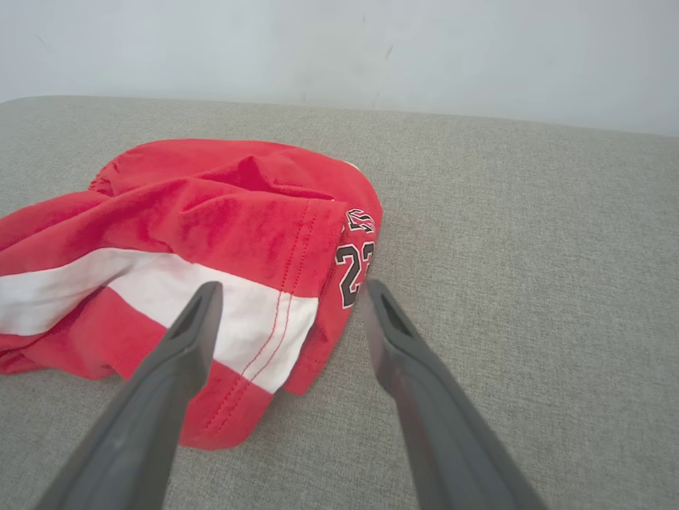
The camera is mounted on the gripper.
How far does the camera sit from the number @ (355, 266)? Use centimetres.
18.3
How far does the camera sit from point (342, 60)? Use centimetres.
47.1
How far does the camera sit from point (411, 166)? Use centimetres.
28.5
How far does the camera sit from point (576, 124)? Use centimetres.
46.4
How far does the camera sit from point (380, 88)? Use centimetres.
48.5
